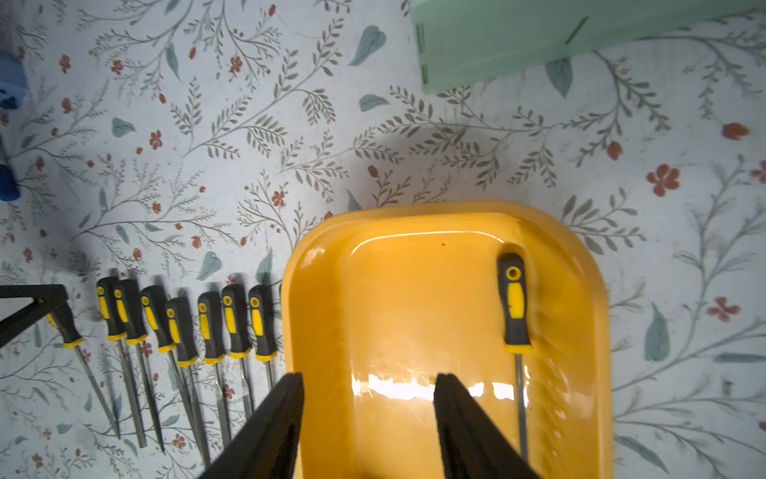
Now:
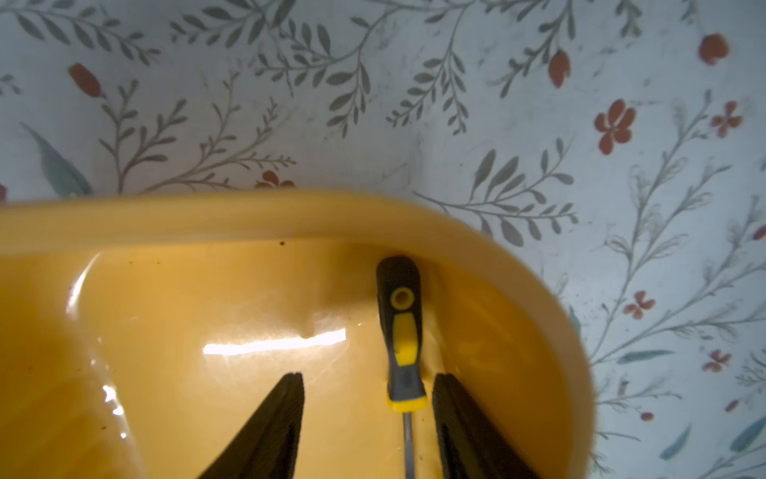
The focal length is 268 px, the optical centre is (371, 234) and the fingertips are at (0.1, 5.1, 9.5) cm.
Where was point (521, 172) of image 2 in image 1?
[596, 207]
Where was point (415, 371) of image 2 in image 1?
[523, 326]
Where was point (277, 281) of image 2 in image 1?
[440, 266]
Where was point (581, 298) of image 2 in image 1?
[661, 297]
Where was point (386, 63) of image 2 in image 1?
[507, 155]
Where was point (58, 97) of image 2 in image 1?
[361, 178]
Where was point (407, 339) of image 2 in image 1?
[517, 300]
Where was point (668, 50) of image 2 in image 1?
[695, 135]
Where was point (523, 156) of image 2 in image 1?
[595, 198]
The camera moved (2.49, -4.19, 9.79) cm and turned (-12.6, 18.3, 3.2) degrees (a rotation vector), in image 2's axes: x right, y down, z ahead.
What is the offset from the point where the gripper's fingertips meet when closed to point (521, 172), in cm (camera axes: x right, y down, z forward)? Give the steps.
Match in image 1: (596, 207)
Lens distortion: small
With the camera's turn undone = (596, 207) rotated by (12.6, -18.3, -3.2) degrees = (481, 147)
Disparity in x = 481 - 521 = -40 px
Pixels from centre = 481 - 371 = 110 px
Depth = (focal length · move right - pixels from centre · move ahead) / disparity = (268 · 2.49 - 110 · 9.79) / (-40) = (667.32 - 1076.9) / (-40) = -409.58 / (-40) = 10.2 cm
Right of the camera ≈ 5.7 cm
Down from the camera ≈ -2.2 cm
Offset = (right, down, depth) - fingertips = (5.7, -2.2, 10.2) - (0.1, 5.1, 9.5) = (5.6, -7.3, 0.7) cm
Is that point where the fingertips would close? no
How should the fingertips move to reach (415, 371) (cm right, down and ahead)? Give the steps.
Match in image 1: (523, 326)
Lens distortion: small
With the camera's turn undone = (523, 326) rotated by (12.6, -18.3, -3.2) degrees = (423, 252)
Disparity in y = 252 - 371 = -119 px
Pixels from centre = 252 - 234 = 18 px
Depth = (focal length · move down - pixels from centre · move ahead) / disparity = (268 · (-4.19) - 18 · 9.79) / (-119) = (-1122.92 - 176.22) / (-119) = -1299.14 / (-119) = 10.9 cm
Right of the camera ≈ 1.8 cm
Down from the camera ≈ 5.2 cm
Offset = (right, down, depth) - fingertips = (1.8, 5.2, 10.9) - (0.1, 5.1, 9.5) = (1.7, 0.1, 1.4) cm
Is that point where the fingertips would close? maybe
